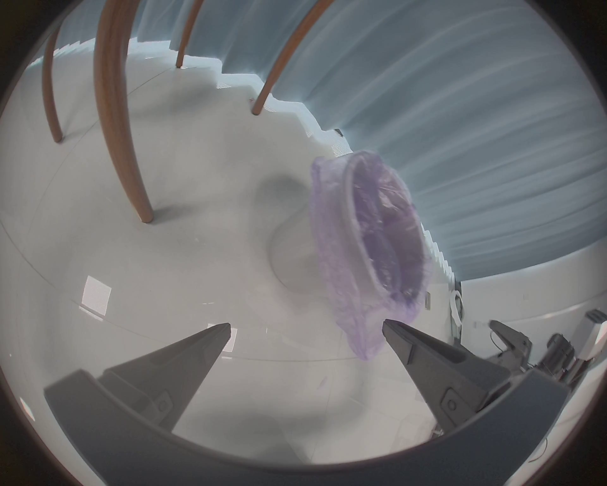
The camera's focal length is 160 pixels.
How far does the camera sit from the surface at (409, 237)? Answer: 27.2 cm
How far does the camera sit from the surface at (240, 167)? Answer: 35.8 cm
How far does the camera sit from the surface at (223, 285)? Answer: 28.5 cm
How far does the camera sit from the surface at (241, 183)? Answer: 35.2 cm
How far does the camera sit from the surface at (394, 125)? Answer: 44.3 cm
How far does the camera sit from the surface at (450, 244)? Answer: 101.8 cm
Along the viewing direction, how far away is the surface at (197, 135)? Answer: 30.4 cm
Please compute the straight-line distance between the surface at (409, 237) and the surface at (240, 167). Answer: 39.6 cm
